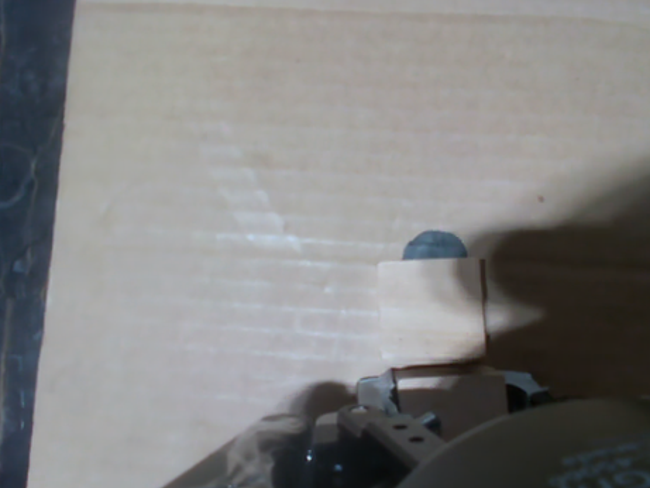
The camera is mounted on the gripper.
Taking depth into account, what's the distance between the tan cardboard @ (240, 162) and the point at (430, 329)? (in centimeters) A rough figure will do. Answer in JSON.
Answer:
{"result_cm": 9}
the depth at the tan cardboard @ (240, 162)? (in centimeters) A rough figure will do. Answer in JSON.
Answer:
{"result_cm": 23}
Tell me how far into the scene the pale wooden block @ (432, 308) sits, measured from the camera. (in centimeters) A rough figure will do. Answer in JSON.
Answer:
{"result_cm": 21}
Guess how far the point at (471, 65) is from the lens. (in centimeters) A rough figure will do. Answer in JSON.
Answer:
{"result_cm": 22}
